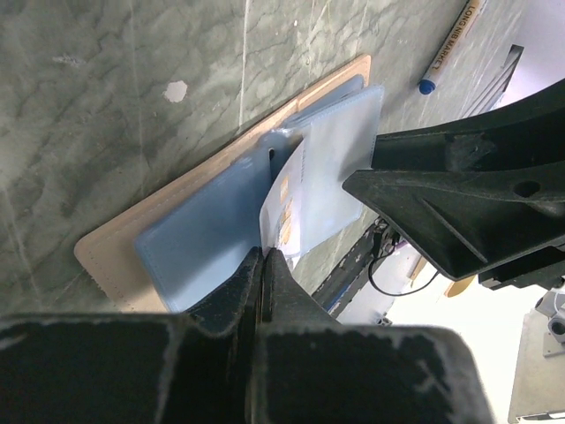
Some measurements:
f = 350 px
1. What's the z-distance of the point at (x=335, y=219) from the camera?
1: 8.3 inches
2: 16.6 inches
1
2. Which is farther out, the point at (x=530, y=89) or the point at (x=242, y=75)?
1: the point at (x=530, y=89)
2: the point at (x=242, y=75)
1
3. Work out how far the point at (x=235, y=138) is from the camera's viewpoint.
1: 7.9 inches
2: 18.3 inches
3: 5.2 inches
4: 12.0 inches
3
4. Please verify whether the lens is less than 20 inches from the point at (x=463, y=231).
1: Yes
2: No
1
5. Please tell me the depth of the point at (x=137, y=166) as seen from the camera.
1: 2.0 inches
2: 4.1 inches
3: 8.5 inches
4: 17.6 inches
2
